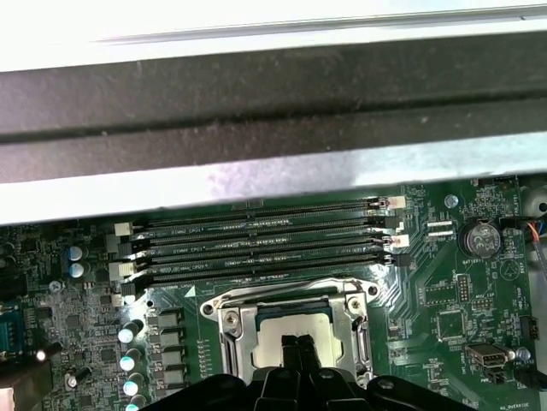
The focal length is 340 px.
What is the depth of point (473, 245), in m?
0.192
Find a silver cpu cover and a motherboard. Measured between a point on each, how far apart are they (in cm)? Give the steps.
Silver cpu cover: at (326, 308), depth ≈ 18.7 cm
Motherboard: at (107, 297), depth ≈ 18.7 cm
Gap across the image ≈ 12.1 cm
Depth gap = 18.7 - 18.7 = 0.0 cm
Total distance = sqrt(gap across the image^2 + depth gap^2) = sqrt(12.1^2 + 0.0^2) = 12.1 cm
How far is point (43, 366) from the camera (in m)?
0.179
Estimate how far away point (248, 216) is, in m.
0.189
